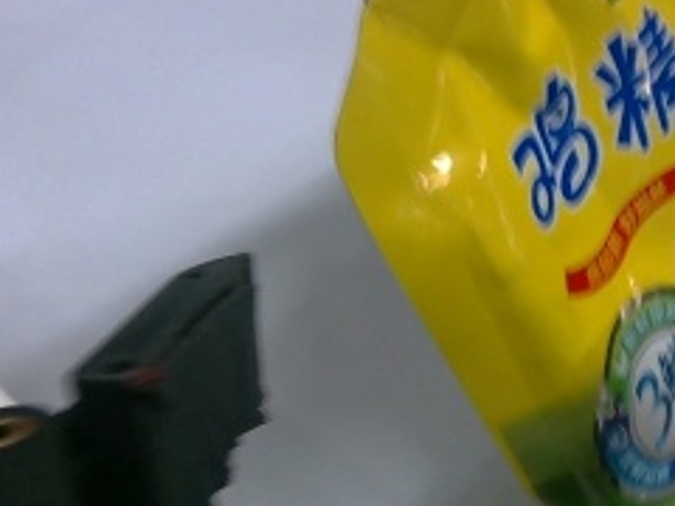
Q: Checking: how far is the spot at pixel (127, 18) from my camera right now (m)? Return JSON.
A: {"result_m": 0.332}
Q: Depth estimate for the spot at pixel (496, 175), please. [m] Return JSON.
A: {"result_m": 0.096}
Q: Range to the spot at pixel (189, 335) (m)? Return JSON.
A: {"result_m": 0.073}
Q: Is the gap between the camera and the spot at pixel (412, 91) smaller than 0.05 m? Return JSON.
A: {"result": false}
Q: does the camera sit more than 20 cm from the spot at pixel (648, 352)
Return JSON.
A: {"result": false}
